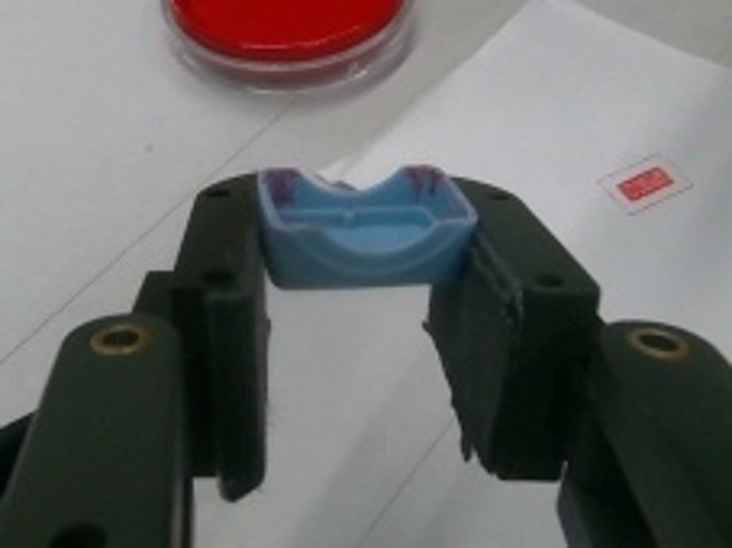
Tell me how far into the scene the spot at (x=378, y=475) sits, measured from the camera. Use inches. The spot at (x=378, y=475) lies at roughly 5.8 in from the camera.
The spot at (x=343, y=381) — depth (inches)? The camera sees the spot at (x=343, y=381) at a depth of 6.3 in.
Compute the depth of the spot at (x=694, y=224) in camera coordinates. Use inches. From the lens, the spot at (x=694, y=224) is about 7.4 in away.
